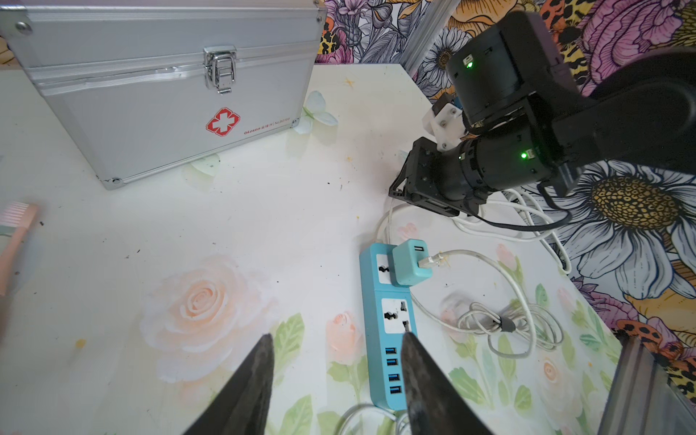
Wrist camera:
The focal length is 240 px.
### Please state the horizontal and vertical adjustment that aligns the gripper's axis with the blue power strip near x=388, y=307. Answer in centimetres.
Right 5.4 centimetres, down 12.9 centimetres

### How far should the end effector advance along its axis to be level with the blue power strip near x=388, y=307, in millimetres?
About 138 millimetres

